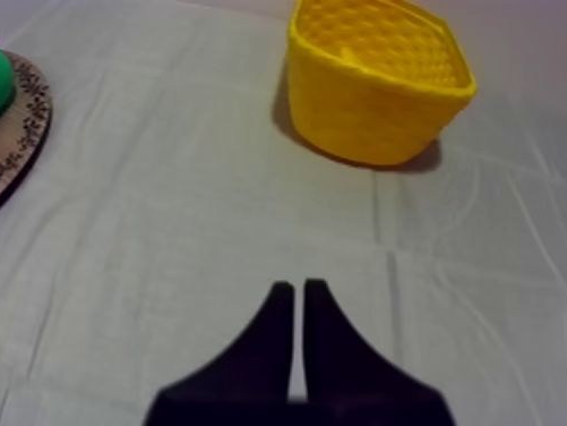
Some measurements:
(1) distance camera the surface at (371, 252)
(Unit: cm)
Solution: 34.4 centimetres
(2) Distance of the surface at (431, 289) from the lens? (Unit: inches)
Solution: 13.0 inches
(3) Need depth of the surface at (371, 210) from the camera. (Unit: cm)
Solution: 37.5 centimetres
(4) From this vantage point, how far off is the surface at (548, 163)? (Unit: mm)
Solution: 501 millimetres
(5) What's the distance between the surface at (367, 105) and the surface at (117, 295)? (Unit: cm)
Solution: 23.9 centimetres
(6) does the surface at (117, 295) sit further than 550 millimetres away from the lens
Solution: No
